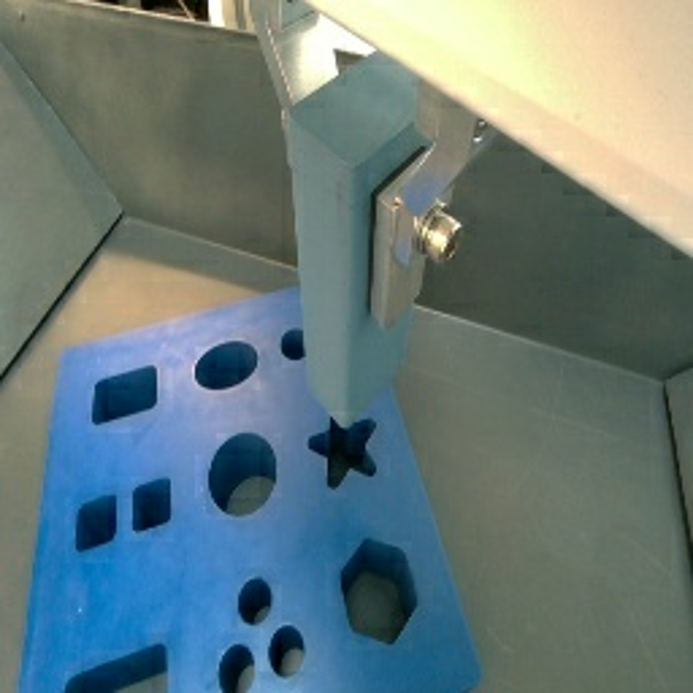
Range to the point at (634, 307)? about 335mm
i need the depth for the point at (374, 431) about 280mm
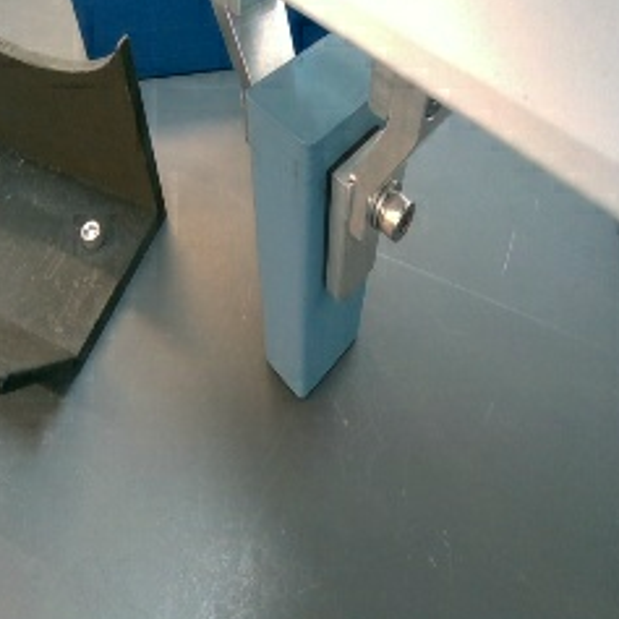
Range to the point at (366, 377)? about 190mm
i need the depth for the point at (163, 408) about 174mm
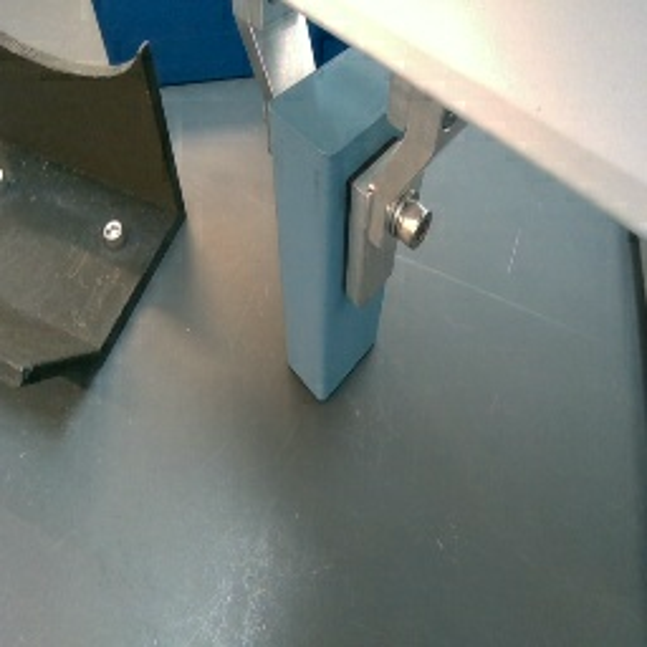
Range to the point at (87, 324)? about 184mm
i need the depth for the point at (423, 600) about 151mm
